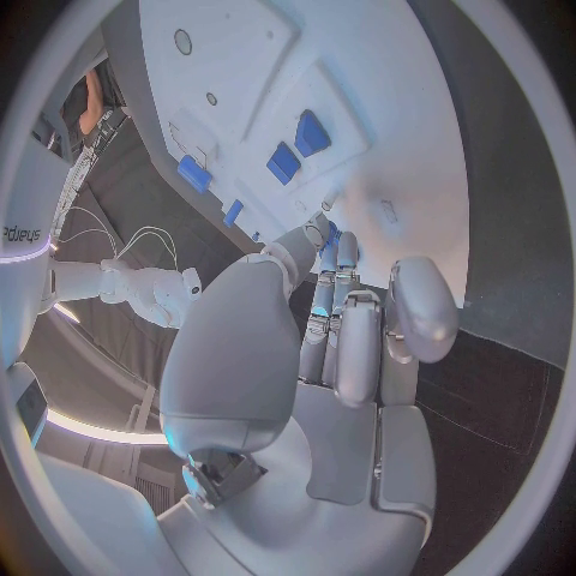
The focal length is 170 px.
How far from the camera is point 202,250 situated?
102.3 centimetres

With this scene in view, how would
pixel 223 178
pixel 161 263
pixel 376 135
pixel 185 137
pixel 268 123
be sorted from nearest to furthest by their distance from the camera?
pixel 376 135 → pixel 268 123 → pixel 185 137 → pixel 223 178 → pixel 161 263

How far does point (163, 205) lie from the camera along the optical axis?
910 millimetres

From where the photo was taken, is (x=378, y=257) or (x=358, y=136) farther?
(x=378, y=257)

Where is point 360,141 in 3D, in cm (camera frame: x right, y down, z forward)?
(4.1, -7.0, 7.7)

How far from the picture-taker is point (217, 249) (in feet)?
3.490

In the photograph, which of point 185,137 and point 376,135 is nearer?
point 376,135

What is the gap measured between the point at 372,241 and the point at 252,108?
14.3cm

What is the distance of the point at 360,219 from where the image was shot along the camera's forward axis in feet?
0.448

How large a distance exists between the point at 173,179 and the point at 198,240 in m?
0.573

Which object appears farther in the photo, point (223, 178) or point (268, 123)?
point (223, 178)

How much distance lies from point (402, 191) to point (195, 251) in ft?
3.900

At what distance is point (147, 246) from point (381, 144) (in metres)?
1.360

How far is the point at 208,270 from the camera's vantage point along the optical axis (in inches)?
40.97

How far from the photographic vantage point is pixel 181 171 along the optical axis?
21.9cm

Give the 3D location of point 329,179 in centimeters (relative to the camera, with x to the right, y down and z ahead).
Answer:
(3.2, -7.3, 12.3)

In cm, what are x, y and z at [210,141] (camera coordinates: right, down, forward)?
(-9.9, -14.5, 15.5)

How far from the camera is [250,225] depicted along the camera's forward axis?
0.300 m

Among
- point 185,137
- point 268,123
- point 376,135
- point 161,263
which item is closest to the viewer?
point 376,135

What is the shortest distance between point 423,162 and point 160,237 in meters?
1.308

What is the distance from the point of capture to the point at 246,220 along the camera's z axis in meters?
0.290

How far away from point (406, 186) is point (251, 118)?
0.404ft

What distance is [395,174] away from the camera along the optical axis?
0.084 meters
